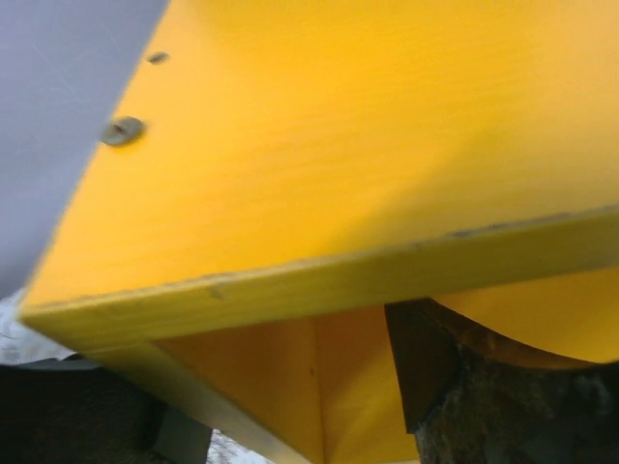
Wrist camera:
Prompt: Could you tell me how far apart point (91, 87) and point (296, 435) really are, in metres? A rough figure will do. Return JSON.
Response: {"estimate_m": 0.55}

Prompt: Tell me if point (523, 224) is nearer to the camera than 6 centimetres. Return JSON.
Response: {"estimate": true}

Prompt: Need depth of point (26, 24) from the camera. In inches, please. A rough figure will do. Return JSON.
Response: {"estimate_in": 17}

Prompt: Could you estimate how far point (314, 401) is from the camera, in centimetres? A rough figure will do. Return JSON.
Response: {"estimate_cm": 17}

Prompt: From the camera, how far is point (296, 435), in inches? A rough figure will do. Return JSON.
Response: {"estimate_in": 5}

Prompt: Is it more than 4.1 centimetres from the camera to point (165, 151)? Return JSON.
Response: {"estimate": true}

